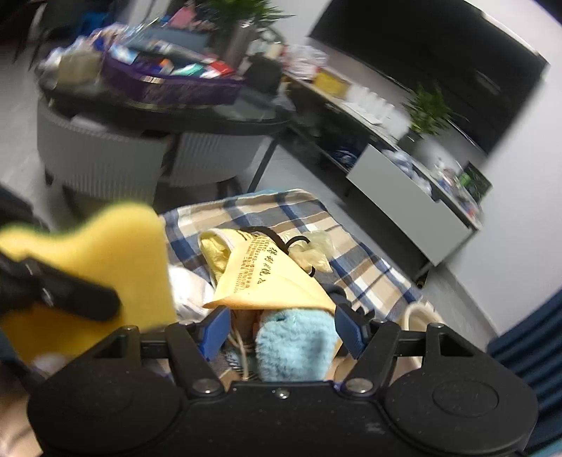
Camera-to-fluffy light-blue cloth range? Give it in centimetres.

16.7 cm

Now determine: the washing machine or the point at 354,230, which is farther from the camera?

no washing machine visible

